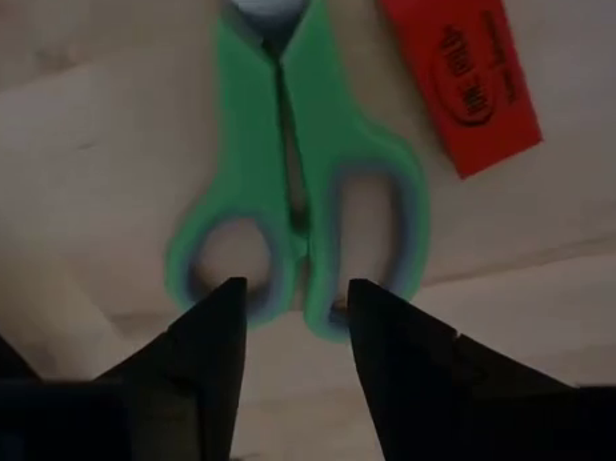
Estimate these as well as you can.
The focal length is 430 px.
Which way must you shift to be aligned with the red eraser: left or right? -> right
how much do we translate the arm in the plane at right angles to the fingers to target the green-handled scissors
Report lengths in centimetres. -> left: 0.4 cm and up: 2.6 cm
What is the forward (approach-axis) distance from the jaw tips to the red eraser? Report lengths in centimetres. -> ~0.8 cm
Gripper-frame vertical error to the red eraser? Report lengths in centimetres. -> up: 5.5 cm
